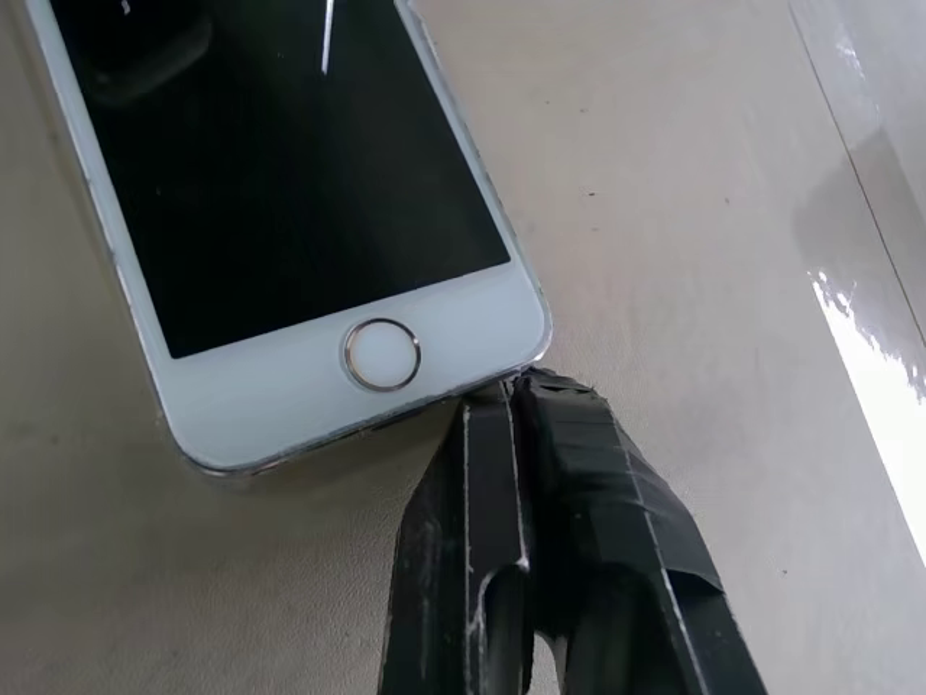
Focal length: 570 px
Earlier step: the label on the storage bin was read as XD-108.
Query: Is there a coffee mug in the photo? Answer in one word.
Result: No
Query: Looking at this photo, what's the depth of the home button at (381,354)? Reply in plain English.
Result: About 87 millimeters.
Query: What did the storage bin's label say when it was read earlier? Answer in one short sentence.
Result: The storage bin's label said XD-108.
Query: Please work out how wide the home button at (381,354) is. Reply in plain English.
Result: About 12 millimeters.
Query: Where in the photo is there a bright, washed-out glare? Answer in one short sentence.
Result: There is a bright glare on the surface at the right edge of the photo.
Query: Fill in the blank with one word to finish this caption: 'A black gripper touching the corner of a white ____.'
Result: Phone
